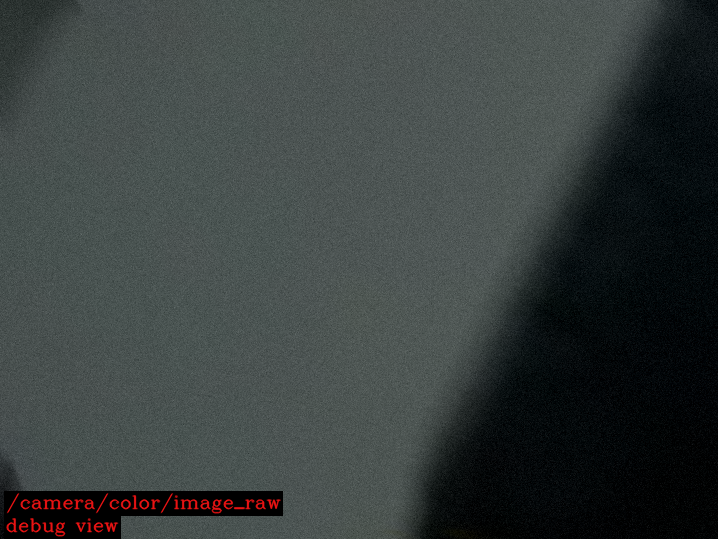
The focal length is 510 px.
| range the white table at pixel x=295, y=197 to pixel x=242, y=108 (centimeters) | 7 |
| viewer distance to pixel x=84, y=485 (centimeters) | 23 |
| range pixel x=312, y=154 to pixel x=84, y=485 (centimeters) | 21 |
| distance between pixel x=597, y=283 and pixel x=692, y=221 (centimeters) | 3 |
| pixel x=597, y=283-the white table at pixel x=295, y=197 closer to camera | pixel x=597, y=283 |
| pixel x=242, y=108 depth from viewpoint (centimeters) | 22 |
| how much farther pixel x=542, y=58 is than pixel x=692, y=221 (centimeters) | 4 |
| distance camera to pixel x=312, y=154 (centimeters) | 19 |
